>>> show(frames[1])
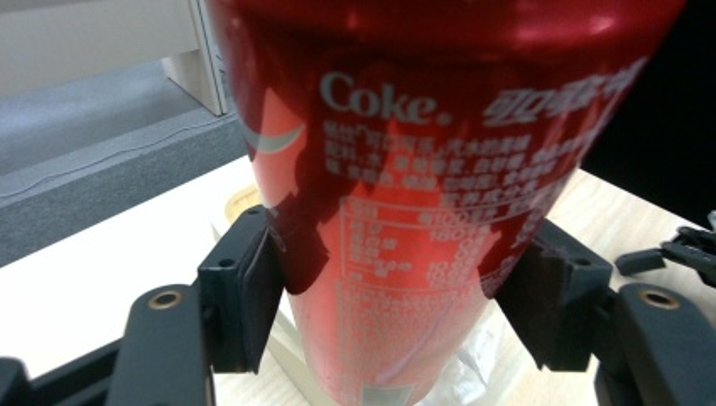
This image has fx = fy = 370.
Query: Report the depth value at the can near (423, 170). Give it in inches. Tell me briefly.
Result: Its depth is about 1.7in.
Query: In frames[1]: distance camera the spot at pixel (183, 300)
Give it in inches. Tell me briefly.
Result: The spot at pixel (183, 300) sits about 2.6in away.
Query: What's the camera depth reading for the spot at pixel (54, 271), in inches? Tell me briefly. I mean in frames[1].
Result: It's roughly 14.0in from the lens.
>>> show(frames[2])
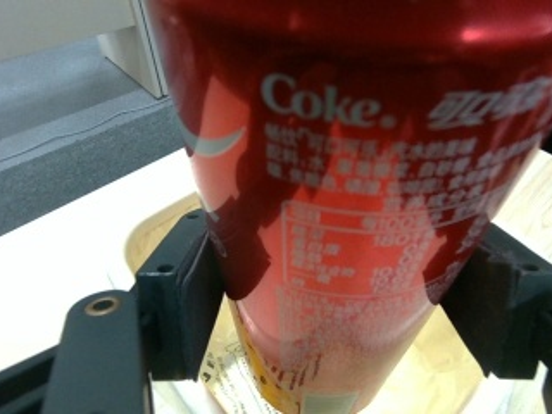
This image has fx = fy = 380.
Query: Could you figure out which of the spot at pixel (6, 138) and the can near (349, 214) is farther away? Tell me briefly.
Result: The farther one is the spot at pixel (6, 138).
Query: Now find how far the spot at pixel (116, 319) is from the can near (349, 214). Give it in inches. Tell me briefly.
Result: Just about 1.7in.
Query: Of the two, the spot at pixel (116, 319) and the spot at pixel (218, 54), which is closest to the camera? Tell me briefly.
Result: The spot at pixel (218, 54) is the nearer one.
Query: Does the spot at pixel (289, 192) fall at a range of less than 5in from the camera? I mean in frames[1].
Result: Yep.
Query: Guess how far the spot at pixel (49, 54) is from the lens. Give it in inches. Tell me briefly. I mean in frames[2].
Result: 74.7in or so.
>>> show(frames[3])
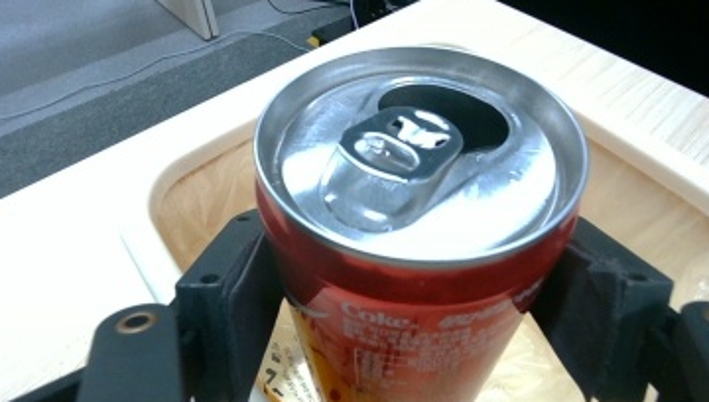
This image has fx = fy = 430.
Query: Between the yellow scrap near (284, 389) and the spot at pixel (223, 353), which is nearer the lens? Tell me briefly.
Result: The spot at pixel (223, 353) is closest.
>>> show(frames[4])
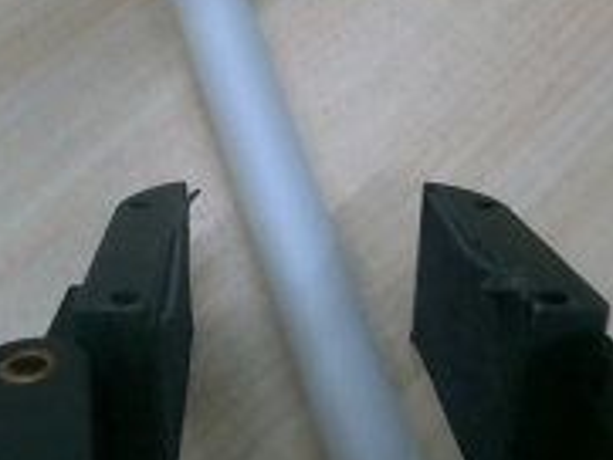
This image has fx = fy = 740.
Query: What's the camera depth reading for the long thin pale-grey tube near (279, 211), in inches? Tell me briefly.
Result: Approximately 4.6in.
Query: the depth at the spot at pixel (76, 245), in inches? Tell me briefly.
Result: 4.5in from the camera.
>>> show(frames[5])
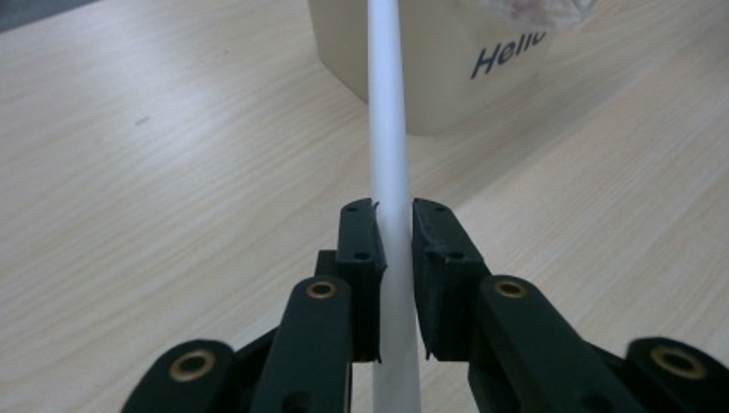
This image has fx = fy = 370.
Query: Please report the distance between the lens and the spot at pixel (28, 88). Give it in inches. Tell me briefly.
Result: Roughly 11.7in.
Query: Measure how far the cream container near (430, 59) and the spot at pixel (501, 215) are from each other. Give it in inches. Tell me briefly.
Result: Just about 3.9in.
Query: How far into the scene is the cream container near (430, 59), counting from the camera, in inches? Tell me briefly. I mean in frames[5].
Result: That's 8.1in.
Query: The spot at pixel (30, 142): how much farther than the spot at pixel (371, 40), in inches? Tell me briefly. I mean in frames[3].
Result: by 31.4in
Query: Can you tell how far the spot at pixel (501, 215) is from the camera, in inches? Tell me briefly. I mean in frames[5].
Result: About 8.7in from the camera.
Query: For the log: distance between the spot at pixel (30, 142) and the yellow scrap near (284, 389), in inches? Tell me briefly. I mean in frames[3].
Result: I get 53.9in.
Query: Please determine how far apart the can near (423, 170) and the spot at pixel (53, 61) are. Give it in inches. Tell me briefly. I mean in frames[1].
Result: It's about 60.9in.
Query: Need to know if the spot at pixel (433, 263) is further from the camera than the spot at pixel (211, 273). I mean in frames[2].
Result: Nope.
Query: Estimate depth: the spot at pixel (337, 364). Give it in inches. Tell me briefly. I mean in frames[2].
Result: It's about 3.1in away.
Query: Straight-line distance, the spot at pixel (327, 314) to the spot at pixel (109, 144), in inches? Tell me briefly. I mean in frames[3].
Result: The distance is about 54.3in.
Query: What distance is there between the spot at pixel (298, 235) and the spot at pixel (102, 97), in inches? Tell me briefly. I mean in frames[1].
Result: It comes to 84.2in.
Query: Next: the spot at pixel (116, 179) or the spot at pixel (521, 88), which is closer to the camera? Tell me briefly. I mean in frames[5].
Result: The closer one is the spot at pixel (116, 179).
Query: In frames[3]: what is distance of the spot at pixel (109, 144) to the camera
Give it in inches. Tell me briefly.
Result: It's about 49.2in away.
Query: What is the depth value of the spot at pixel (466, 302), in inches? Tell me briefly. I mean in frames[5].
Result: It's roughly 3.1in from the lens.
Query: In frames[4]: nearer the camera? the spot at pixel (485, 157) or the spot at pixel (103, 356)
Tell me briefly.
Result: Going with the spot at pixel (103, 356).
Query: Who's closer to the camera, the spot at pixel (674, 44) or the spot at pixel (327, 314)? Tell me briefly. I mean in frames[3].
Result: The spot at pixel (327, 314).
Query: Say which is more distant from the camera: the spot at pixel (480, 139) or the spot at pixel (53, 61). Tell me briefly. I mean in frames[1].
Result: The spot at pixel (53, 61) is more distant.
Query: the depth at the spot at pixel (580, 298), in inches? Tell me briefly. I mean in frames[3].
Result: I'd estimate 3.0in.
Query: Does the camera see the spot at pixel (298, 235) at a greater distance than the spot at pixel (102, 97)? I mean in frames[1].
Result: Nope.
